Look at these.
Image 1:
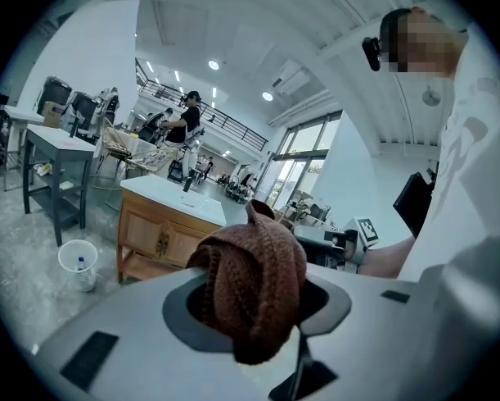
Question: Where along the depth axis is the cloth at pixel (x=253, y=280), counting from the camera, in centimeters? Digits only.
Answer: 6.6

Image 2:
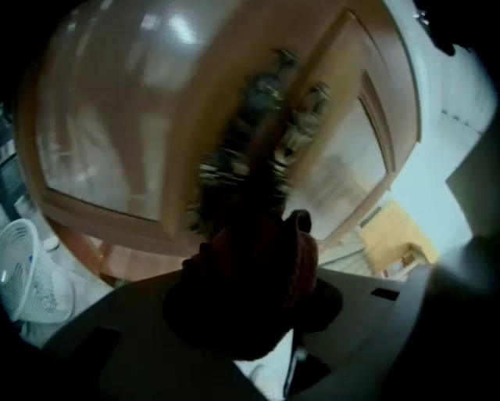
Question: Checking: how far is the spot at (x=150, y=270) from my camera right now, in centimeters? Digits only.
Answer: 24.3

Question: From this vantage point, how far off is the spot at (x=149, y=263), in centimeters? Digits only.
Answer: 25.5

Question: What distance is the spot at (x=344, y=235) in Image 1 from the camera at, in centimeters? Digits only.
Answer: 19.5

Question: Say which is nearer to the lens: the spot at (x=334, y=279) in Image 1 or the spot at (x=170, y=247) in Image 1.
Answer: spot at (x=334, y=279) in Image 1

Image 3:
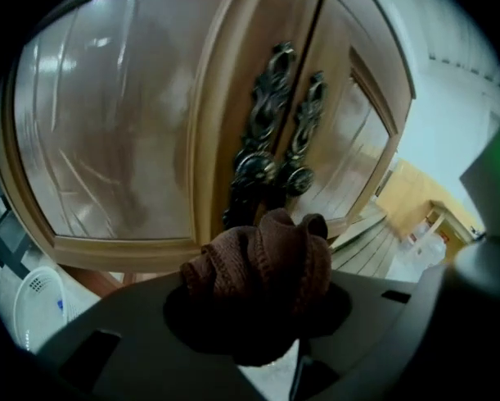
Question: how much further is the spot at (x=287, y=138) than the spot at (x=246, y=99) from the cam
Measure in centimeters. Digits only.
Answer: 2.5

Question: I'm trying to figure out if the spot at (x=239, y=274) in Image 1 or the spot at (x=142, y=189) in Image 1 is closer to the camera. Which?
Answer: spot at (x=239, y=274) in Image 1

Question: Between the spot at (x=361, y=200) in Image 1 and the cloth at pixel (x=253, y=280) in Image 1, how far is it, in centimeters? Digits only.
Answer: 247.7

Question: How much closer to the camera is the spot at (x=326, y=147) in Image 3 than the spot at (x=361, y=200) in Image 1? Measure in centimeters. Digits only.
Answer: 155.8

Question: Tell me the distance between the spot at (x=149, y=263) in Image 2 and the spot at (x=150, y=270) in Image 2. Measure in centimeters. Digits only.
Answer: 2.2

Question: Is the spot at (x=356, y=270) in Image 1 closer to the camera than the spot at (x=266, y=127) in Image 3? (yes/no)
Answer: No

